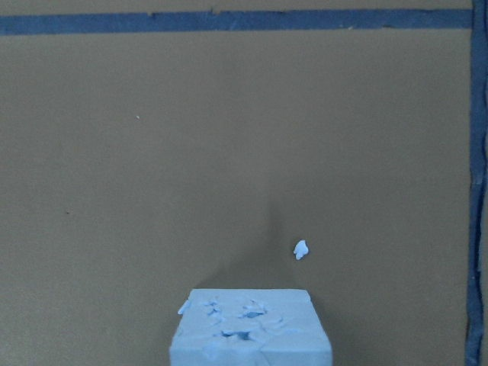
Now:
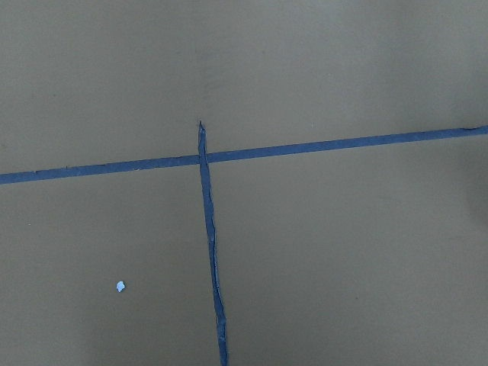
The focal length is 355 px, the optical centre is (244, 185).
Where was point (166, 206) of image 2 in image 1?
[398, 107]
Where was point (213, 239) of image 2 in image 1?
[479, 182]
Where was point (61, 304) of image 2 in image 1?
[191, 270]
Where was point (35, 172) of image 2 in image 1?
[151, 15]
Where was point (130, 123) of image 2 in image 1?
out of view
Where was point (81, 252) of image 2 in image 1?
[232, 180]
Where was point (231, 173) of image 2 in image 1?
out of view
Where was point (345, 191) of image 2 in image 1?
out of view
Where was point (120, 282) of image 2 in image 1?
[301, 242]
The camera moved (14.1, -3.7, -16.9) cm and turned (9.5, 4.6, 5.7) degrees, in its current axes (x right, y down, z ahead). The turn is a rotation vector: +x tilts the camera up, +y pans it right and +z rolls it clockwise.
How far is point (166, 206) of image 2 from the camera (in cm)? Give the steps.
Same point in image 1: (398, 107)
Lens distortion: small
Corrected for the turn = (398, 107) rotated by (-9.5, -4.6, -5.7) degrees = (357, 156)
Parallax in x = 357 - 166 = 191 px
Pixels from centre = 357 - 244 = 113 px
Depth = (focal length * move right - pixels from centre * move ahead) / parallax = (355 * 14.1 - 113 * (-16.9)) / 191 = (5005.5 - (-1909.7)) / 191 = 6915.2 / 191 = 36.2 cm
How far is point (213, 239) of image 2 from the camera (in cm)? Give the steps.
Same point in image 1: (479, 182)
Lens distortion: small
Corrected for the turn = (479, 182) rotated by (-9.5, -4.6, -5.7) degrees = (443, 219)
Parallax in x = 443 - 213 = 230 px
Pixels from centre = 443 - 244 = 199 px
Depth = (focal length * move right - pixels from centre * move ahead) / parallax = (355 * 14.1 - 199 * (-16.9)) / 230 = (5005.5 - (-3363.1)) / 230 = 8368.6 / 230 = 36.4 cm
